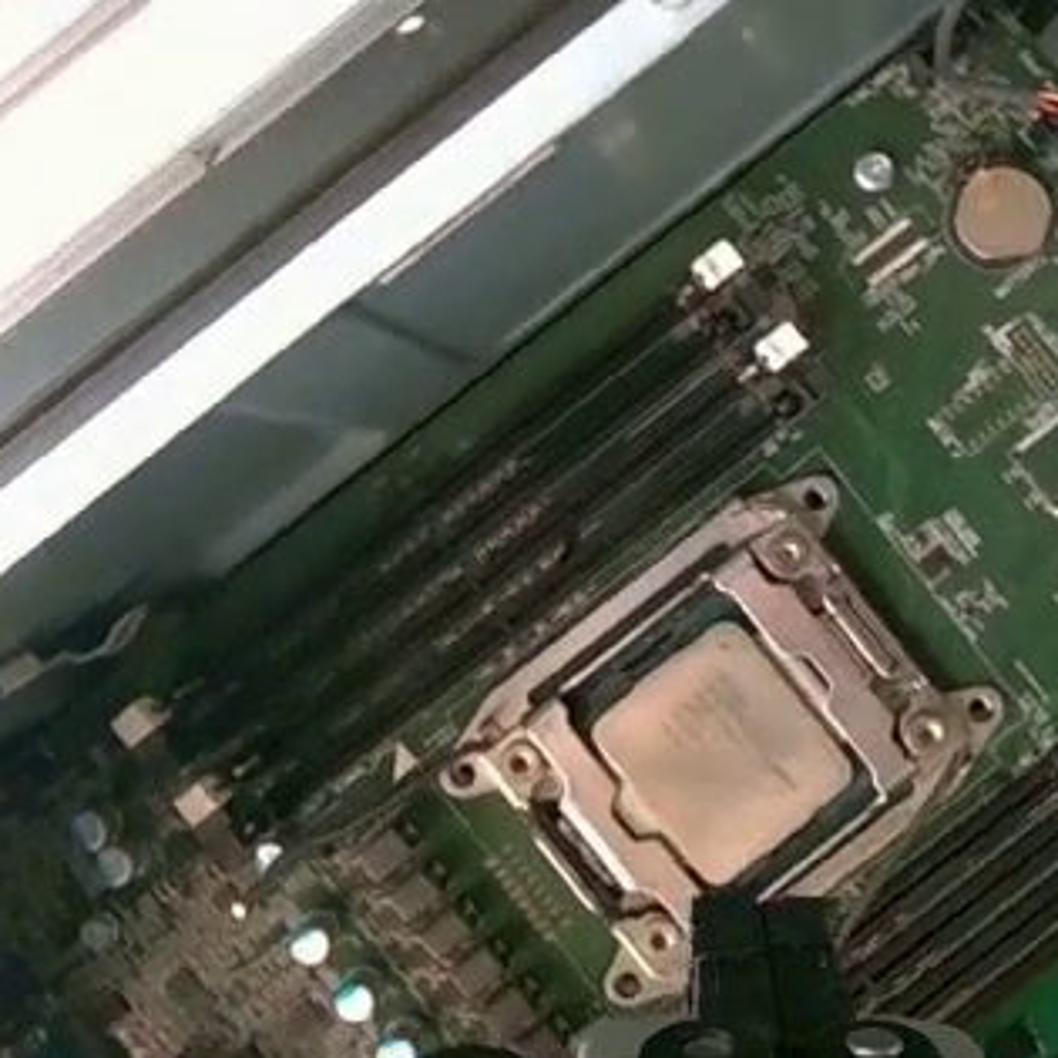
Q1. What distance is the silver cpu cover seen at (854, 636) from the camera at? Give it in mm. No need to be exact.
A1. 272 mm.

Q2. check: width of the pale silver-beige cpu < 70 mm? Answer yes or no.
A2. Yes.

